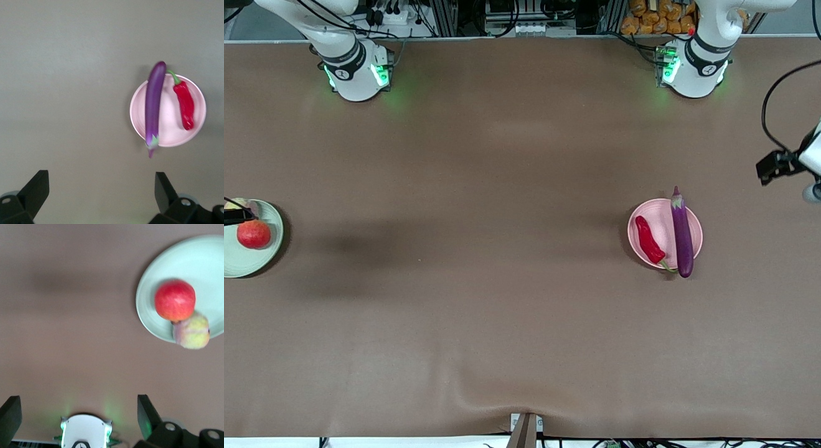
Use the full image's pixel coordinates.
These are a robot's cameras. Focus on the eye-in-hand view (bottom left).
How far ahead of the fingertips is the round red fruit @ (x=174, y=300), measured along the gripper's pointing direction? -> roughly 8 in
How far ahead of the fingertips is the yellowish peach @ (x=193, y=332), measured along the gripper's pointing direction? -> roughly 9 in
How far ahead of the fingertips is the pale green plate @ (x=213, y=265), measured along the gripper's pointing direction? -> roughly 9 in
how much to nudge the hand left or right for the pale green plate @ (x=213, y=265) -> 9 in right
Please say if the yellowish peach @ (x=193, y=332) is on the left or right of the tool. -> right
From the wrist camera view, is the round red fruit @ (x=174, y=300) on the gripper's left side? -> no
